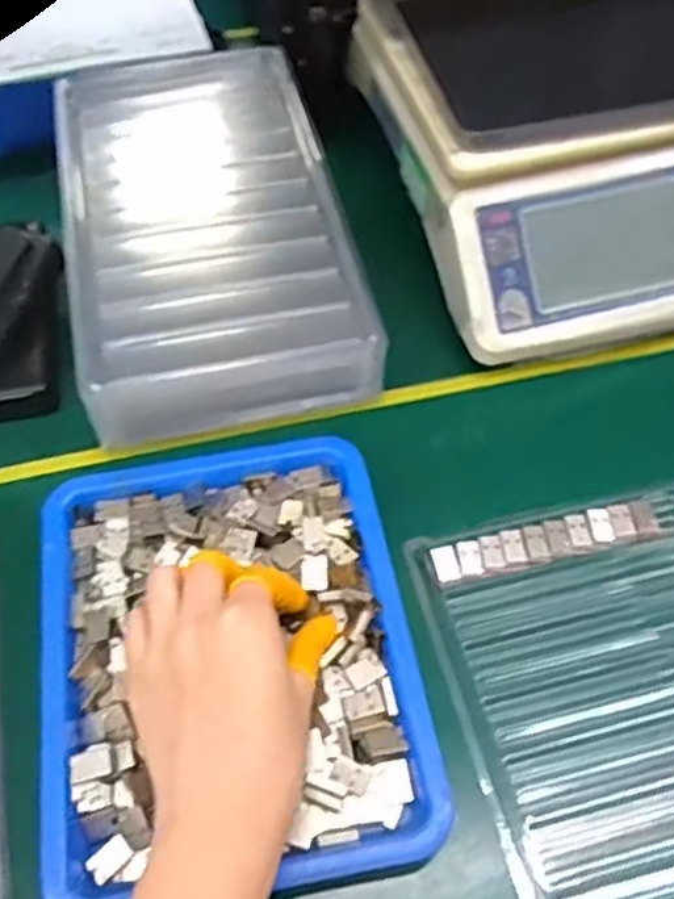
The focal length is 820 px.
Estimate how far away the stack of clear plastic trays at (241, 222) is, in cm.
54.2
